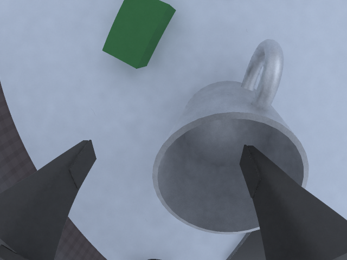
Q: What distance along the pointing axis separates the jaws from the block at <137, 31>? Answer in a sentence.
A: For the fingertips to be even with the block at <137, 31>, the arm must advance 5.2 cm.
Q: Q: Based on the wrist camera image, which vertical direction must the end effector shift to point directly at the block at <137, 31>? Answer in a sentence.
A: Judging by the wrist camera, the tool tip reaches alignment with the block at <137, 31> by moving up.
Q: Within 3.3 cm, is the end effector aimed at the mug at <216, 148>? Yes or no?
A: no
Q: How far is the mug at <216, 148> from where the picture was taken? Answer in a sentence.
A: The distance from the camera to the mug at <216, 148> is 17.2 cm.
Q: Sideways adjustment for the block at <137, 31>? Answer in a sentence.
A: In the left-right direction, the block at <137, 31> is displaced from the claw by 2.4 cm to the left.
